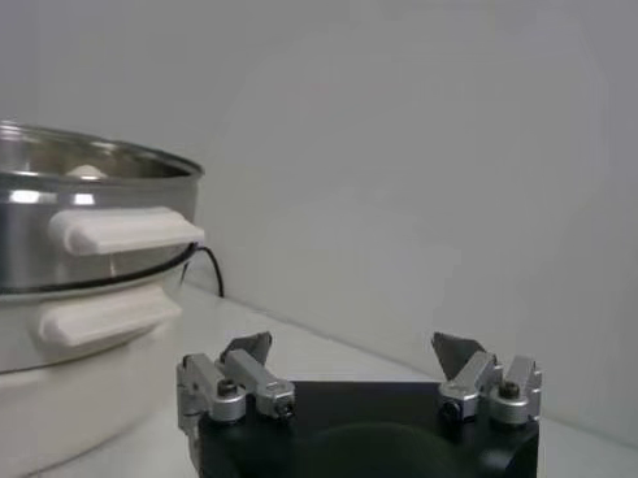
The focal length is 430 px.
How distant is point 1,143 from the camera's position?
0.46 metres

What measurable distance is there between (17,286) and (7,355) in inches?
1.83

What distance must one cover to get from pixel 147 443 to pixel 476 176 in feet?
1.41

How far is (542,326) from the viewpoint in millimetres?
481

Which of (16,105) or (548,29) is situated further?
(16,105)

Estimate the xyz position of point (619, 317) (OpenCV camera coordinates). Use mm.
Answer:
(326, 85, 447)

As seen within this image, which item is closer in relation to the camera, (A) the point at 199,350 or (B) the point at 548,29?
(B) the point at 548,29

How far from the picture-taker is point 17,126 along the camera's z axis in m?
0.46

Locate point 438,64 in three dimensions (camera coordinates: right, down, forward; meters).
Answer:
(0.140, -0.203, 0.490)

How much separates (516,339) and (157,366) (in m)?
0.40

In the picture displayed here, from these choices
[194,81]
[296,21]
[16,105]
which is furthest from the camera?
[16,105]

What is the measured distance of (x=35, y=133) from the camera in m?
0.47

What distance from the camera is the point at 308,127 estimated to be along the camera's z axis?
0.57 m

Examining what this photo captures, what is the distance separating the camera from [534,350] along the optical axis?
0.49 m

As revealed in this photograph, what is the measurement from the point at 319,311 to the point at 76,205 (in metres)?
0.40

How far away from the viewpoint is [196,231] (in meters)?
0.30

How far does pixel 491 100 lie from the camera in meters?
0.47

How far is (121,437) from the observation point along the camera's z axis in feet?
1.19

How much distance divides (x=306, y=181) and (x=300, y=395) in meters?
0.45

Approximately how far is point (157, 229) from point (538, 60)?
419mm

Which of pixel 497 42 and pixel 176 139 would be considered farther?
pixel 176 139

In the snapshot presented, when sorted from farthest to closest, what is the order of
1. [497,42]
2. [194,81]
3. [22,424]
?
[194,81]
[497,42]
[22,424]

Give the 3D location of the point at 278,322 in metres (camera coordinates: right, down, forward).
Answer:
(-0.058, 0.122, 0.621)
